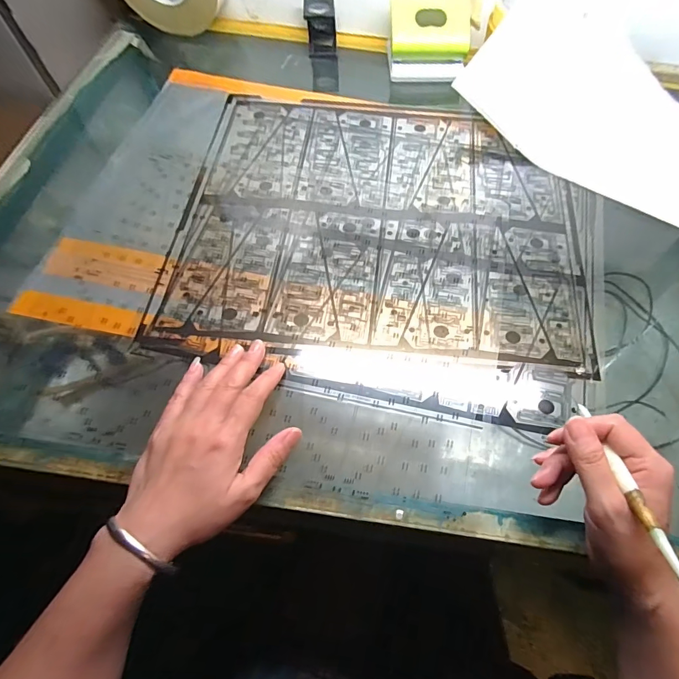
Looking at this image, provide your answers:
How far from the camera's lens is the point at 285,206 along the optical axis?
466mm

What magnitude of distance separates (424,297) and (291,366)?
0.141 metres

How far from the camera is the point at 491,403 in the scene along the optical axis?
33.2 cm

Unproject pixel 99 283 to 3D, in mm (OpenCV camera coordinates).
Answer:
(-223, -49, 428)

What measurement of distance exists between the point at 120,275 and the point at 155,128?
0.728ft

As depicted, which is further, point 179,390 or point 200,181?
point 200,181

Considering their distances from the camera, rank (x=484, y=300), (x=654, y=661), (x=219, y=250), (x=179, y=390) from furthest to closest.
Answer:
(x=219, y=250) → (x=484, y=300) → (x=179, y=390) → (x=654, y=661)

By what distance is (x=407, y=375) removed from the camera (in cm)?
35.3

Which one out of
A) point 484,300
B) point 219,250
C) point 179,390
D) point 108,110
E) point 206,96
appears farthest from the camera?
point 108,110

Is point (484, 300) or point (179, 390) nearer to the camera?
point (179, 390)

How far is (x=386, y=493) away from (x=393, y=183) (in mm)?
340

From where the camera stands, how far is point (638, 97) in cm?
51.1

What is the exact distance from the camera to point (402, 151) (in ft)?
1.655

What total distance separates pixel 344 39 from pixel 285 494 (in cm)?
63.0

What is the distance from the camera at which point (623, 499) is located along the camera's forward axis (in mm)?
225

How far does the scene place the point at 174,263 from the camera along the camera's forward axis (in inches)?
17.16

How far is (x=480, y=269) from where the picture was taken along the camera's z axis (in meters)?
0.408

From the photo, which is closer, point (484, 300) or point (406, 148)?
point (484, 300)

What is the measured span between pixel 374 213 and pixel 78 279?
0.970 feet

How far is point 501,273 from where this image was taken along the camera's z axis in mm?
404

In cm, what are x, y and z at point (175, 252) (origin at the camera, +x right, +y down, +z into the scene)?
(-15.8, -8.2, 44.3)

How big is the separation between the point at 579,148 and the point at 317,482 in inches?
19.17

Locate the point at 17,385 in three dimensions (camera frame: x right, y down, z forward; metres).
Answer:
(-0.381, 0.061, 0.540)
